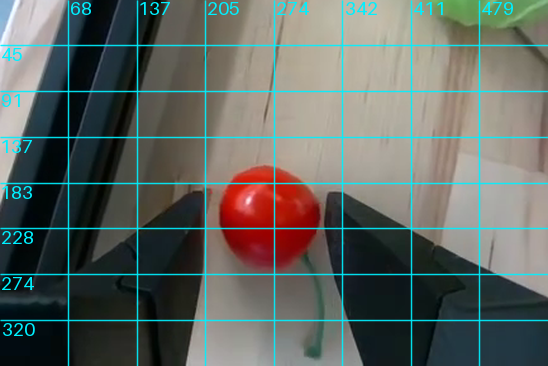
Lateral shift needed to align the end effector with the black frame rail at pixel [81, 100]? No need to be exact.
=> 0.05 m to the left
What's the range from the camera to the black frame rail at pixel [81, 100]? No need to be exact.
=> about 0.10 m
